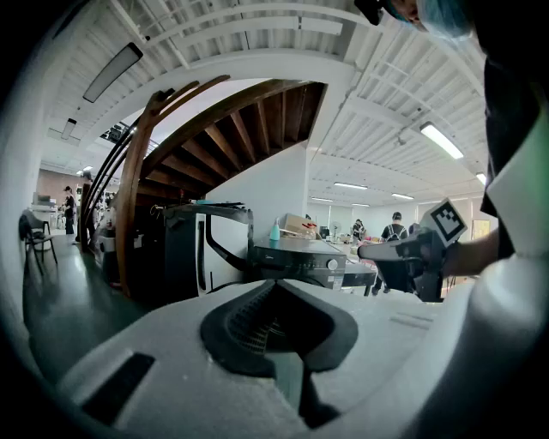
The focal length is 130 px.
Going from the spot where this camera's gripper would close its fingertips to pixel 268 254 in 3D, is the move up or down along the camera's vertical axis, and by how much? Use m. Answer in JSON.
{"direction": "down", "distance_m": 0.172}

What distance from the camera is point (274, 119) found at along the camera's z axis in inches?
55.34

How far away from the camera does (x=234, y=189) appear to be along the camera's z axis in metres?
2.14

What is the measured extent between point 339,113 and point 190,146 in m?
1.76

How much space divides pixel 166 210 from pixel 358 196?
6.13 meters

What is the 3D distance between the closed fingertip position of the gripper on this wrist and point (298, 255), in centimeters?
67.1

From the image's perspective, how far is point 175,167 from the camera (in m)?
1.19

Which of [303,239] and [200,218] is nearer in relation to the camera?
[200,218]

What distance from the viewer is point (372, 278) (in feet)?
3.59

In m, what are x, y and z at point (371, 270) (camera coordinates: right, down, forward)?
(1.073, 0.592, 1.163)

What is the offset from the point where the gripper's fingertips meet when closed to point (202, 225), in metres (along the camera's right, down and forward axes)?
(-0.524, 0.013, 0.751)

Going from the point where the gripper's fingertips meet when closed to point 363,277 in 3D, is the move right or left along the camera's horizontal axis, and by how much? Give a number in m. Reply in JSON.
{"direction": "right", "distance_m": 0.905}

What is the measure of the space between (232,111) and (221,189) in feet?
4.58

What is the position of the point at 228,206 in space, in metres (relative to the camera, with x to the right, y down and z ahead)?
(-0.379, -0.088, 1.050)

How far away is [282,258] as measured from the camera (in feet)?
2.45

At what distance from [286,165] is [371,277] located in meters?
2.06

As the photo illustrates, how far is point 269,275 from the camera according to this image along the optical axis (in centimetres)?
75.3

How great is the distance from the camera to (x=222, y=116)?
0.93 m

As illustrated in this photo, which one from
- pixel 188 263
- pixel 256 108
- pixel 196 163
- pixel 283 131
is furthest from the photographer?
pixel 283 131

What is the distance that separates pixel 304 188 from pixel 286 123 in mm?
1102

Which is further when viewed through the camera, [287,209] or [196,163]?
[287,209]

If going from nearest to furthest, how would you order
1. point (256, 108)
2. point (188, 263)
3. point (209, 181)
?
point (188, 263), point (256, 108), point (209, 181)

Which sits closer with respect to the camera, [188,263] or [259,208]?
[188,263]

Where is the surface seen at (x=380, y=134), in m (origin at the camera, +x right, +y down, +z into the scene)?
(1.838, -1.428, 1.633)

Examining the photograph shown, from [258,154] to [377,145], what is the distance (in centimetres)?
232.9

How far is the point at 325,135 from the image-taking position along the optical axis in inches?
69.45

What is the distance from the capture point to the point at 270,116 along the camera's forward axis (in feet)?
4.44
